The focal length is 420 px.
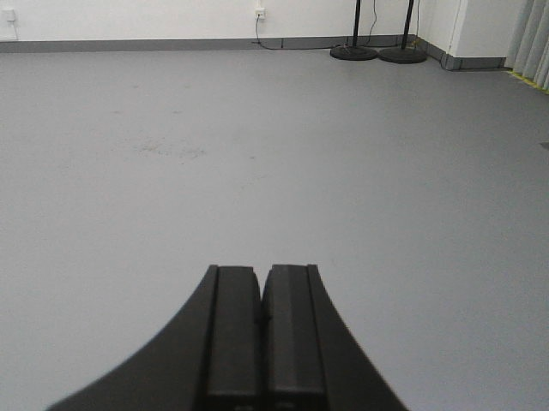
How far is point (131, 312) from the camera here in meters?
1.22

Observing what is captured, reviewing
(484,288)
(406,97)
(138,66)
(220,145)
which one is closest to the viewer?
(484,288)

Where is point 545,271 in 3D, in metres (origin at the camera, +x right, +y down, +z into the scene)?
(0.890, 0.270, 1.346)

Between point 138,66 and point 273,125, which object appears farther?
point 138,66

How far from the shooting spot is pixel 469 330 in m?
1.15

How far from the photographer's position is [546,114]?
8.033 ft

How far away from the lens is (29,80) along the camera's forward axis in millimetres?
3009

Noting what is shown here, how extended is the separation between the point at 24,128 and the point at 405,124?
2064 mm

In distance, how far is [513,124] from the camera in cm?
233.0

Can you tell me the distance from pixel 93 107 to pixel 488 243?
2203 mm

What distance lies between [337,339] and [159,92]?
9.316 feet

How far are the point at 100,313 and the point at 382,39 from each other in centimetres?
338.3

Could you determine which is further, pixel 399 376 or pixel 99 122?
pixel 99 122

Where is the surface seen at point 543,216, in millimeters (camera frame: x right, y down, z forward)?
(1051, 115, 1602)

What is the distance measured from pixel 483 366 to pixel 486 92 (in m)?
2.20

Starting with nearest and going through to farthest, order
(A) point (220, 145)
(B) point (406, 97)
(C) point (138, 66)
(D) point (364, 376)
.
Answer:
(D) point (364, 376)
(A) point (220, 145)
(B) point (406, 97)
(C) point (138, 66)

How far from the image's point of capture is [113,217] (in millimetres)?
1603

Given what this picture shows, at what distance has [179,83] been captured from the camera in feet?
9.64

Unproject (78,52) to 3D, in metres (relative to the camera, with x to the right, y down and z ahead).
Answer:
(-1.559, -1.128, 3.616)

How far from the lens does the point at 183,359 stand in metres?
0.10

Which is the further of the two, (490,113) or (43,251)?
(490,113)

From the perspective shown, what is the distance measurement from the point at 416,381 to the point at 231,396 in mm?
1085

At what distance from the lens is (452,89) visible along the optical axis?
281.7 centimetres
